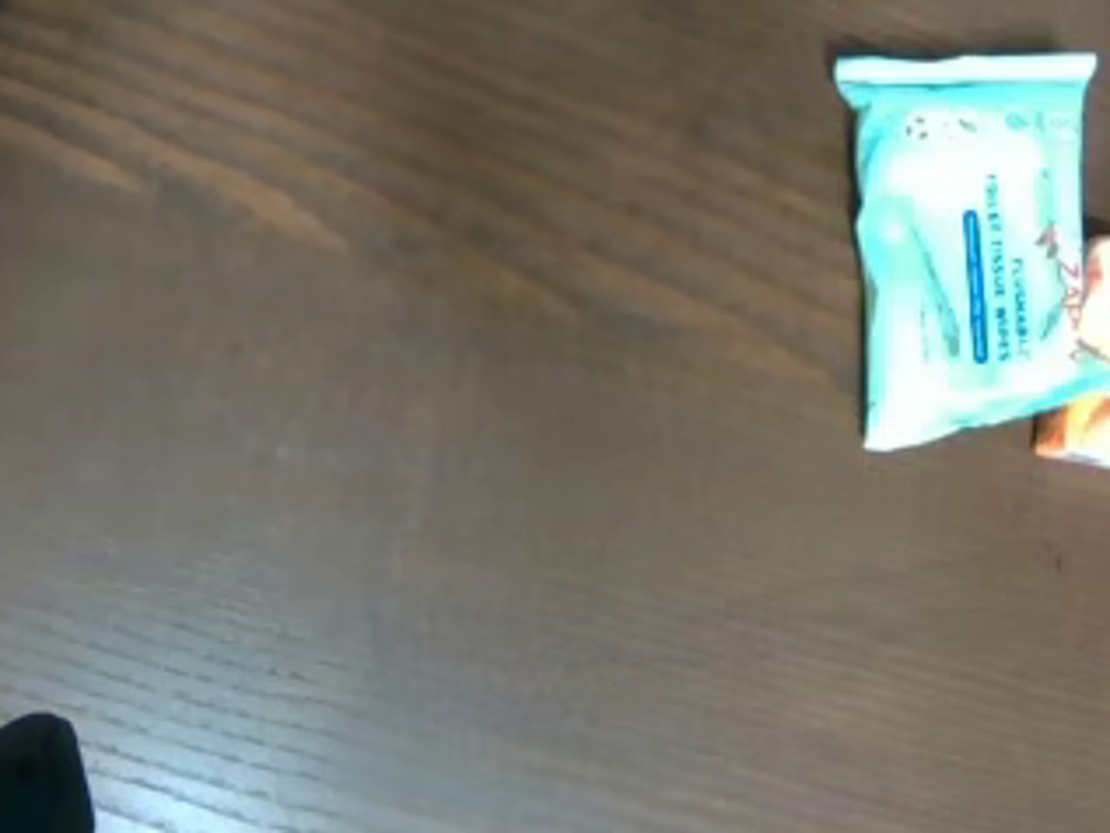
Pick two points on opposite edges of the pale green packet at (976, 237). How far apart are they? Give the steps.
Actual size ≈ 12.3 cm
Edges: (963, 56), (991, 422)
Size in pixels = √((991 − 963)² + (422 − 56)²) = 367 px
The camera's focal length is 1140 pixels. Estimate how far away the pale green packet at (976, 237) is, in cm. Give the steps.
Depth = focal length × actual size ÷ size in pixels = 1140 × 12.3 ÷ 367 = 38.2 cm
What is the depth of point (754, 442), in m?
0.37
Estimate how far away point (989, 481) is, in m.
0.39
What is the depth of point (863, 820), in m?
0.37
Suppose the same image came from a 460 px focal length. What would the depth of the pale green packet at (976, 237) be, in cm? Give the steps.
Depth = focal length × actual size ÷ size in pixels = 460 × 12.3 ÷ 367 = 15.4 cm
